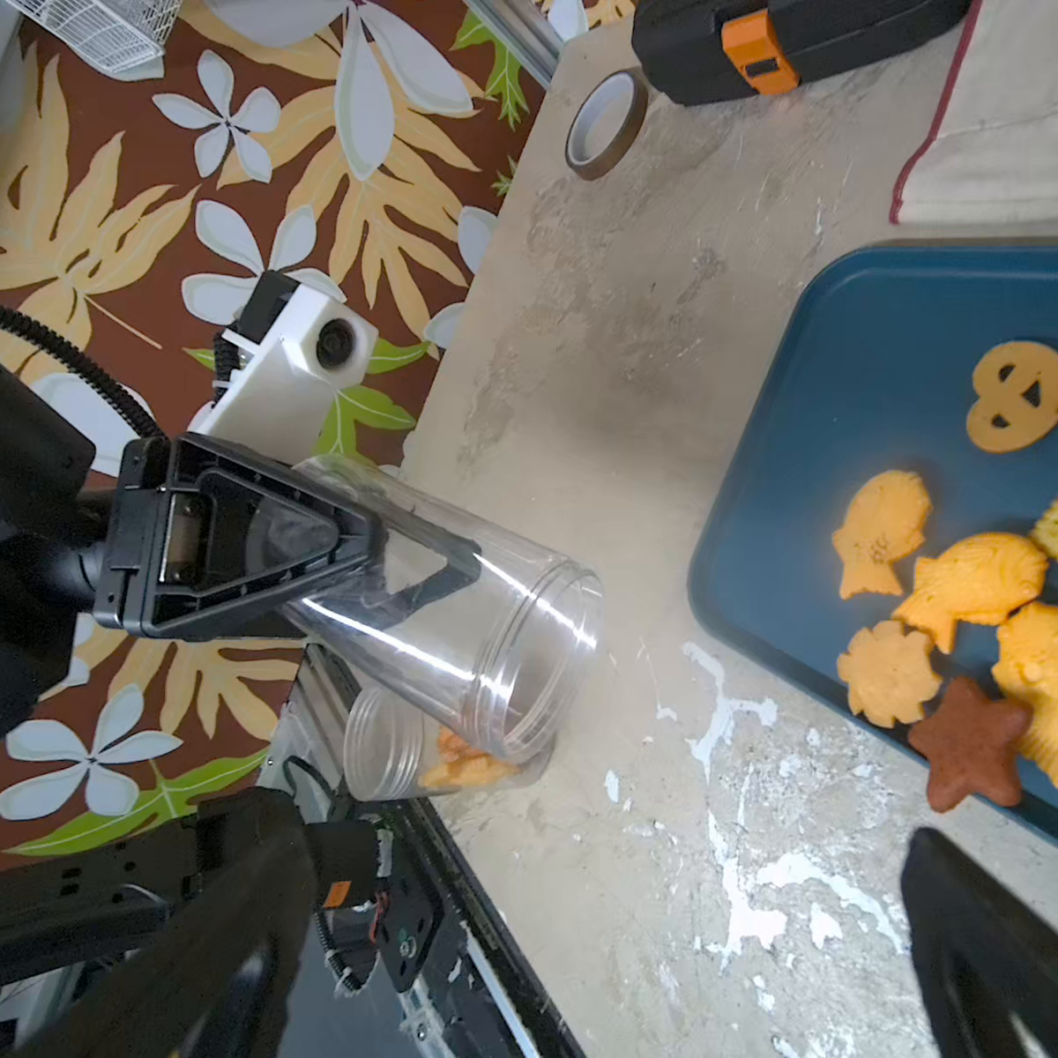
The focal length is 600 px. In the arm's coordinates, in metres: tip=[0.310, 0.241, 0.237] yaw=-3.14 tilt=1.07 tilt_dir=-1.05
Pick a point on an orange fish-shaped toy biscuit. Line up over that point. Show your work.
Orange fish-shaped toy biscuit: pixel (879, 546)
Spot straight below the gripper: (964, 829)
Error right in the image: about -0.009 m
Error up in the image: about 0.115 m
Image right, in the arm's axes = (cos(yaw), sin(yaw)) = (cos(-3.14), sin(-3.14)) = (-1.000, -0.002)
Image up, in the arm's axes = (-sin(yaw), cos(yaw)) = (0.002, -1.000)
Move = error right * image right + error up * image up = -0.009 * (-1.000, -0.002) + 0.115 * (0.002, -1.000) = (0.009, -0.115) m
New position = tip + move = (0.310, 0.241) + (0.009, -0.115) = (0.319, 0.126) m
Length of the move = sqrt(0.009^2 + (-0.115)^2) = 0.115 m
Lined up already (within 0.02 m)? 0.115 >= 0.02, so no
